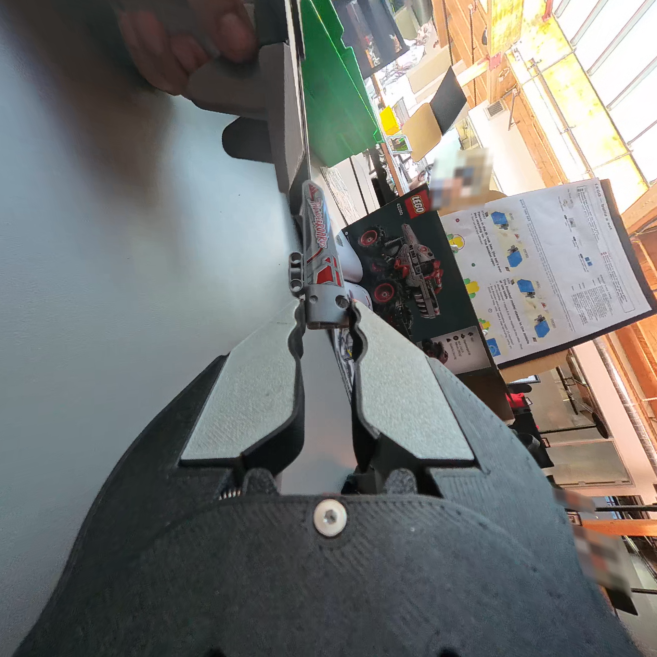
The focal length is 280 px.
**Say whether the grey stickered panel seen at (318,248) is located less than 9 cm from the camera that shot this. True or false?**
false

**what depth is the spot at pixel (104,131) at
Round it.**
16 cm

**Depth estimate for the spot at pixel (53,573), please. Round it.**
9 cm

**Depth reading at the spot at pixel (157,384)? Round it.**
14 cm

